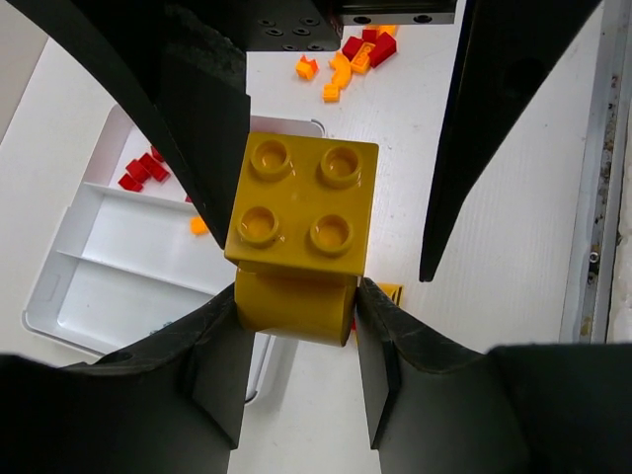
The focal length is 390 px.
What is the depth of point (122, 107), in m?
0.109
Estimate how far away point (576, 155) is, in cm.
35.1
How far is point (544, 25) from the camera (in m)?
0.066
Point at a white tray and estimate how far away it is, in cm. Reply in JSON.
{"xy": [125, 271], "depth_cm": 41.3}
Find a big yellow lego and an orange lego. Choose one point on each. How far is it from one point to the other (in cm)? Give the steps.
Big yellow lego: at (297, 241), depth ≈ 8.6 cm
Orange lego: at (360, 63), depth ≈ 41.6 cm
Offset across the image ≈ 20.0 cm
Depth offset = 41.6 - 8.6 = 33.0 cm
Distance = √(offset across the image² + depth offset²) = √(20.0² + 33.0²) = 38.6 cm
